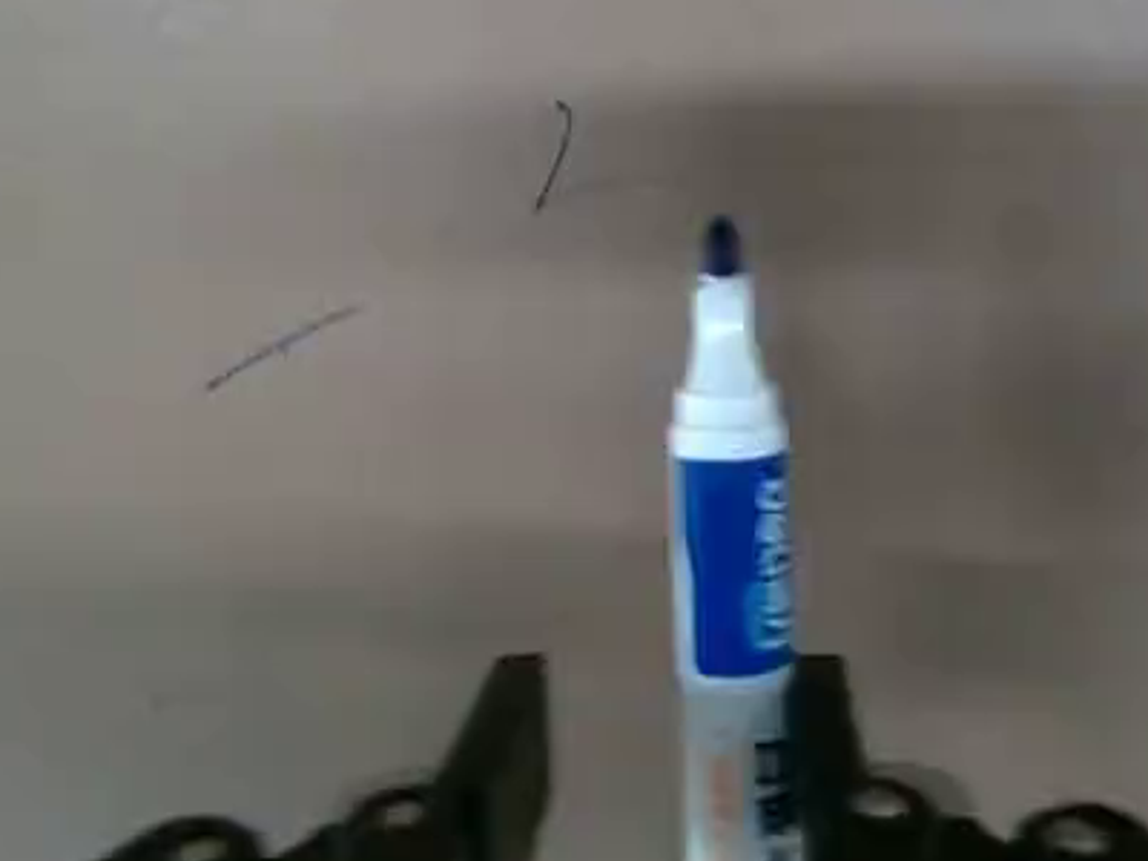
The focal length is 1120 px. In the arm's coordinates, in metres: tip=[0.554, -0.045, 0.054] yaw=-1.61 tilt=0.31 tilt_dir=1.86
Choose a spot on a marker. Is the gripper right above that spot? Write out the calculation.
Marker: at (733, 538)
Where the gripper would land: (770, 554)
Offset right in the image ≈ 0.014 m (measured parallel to the ground, though from here the point appears left of the landing spot)
Offset up in the image ≈ 0.033 m
Image right, in the arm's axes = (cos(yaw), sin(yaw)) = (cos(-1.61), sin(-1.61)) = (-0.039, -0.999)
Image up, in the arm's axes = (-sin(yaw), cos(yaw)) = (0.999, -0.039)
Move = offset right × image right + offset up × image up = 0.014 × (-0.039, -0.999) + 0.033 × (0.999, -0.039) = (0.032, -0.015) m
Target = tip + move = (0.554, -0.045) + (0.032, -0.015) = (0.586, -0.060) m
Length of the move = √(0.032² + (-0.015)²) = 0.035 m
Lined up (within 0.02 m)? 0.035 ≥ 0.02, so no
